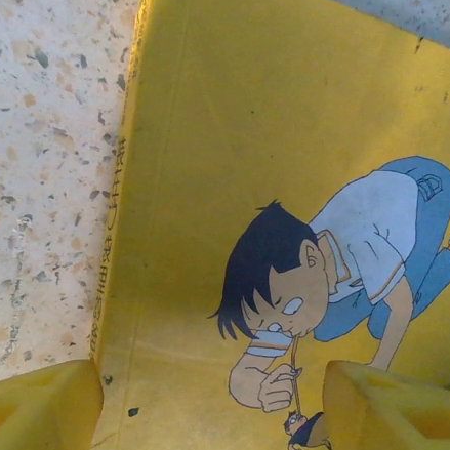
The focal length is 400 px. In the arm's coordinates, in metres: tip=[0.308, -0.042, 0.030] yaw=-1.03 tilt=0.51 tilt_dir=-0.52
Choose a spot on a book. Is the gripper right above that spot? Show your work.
Book: at (320, 192)
Where the gripper would land: (197, 368)
Offset right in the image ≈ 0.035 m
Offset up in the image ≈ 0.042 m
Image right, in the arm's axes = (cos(yaw), sin(yaw)) = (cos(-1.03), sin(-1.03)) = (0.515, -0.857)
Image up, in the arm's axes = (-sin(yaw), cos(yaw)) = (0.857, 0.515)
Move = offset right × image right + offset up × image up = 0.035 × (0.515, -0.857) + 0.042 × (0.857, 0.515) = (0.054, -0.008) m
New position = tip + move = (0.308, -0.042) + (0.054, -0.008) = (0.362, -0.050) m
Length of the move = √(0.054² + (-0.008)²) = 0.055 m
Lined up (within 0.02 m)? 0.055 ≥ 0.02, so no
